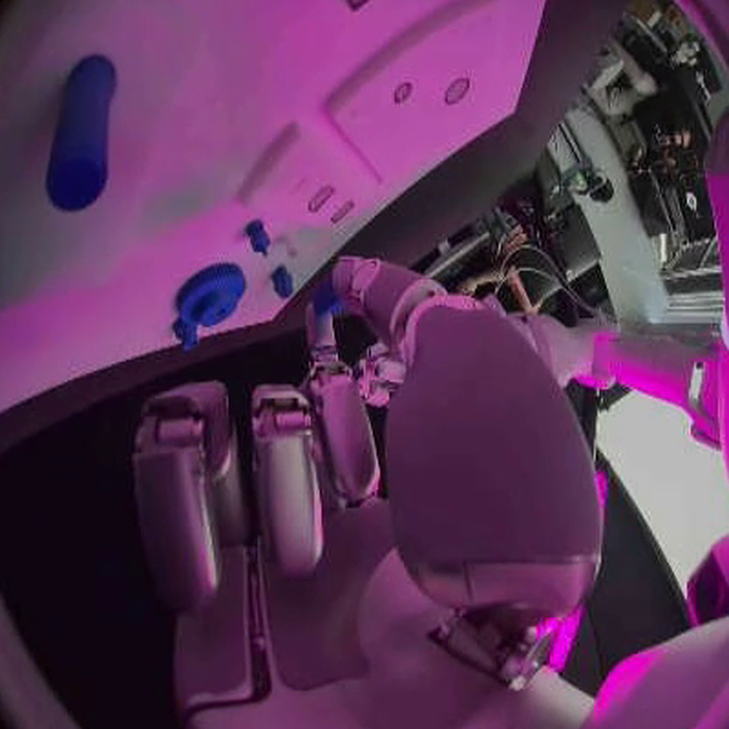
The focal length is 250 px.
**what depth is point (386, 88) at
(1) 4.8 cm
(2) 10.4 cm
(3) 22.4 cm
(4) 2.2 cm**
(2) 10.4 cm

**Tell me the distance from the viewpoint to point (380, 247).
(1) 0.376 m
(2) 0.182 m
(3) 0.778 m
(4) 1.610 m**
(1) 0.376 m

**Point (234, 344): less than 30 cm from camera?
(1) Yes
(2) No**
(2) No

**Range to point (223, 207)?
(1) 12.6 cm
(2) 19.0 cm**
(1) 12.6 cm

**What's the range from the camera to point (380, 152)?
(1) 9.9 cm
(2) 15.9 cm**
(2) 15.9 cm

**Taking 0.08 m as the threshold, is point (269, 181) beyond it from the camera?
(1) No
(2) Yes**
(2) Yes

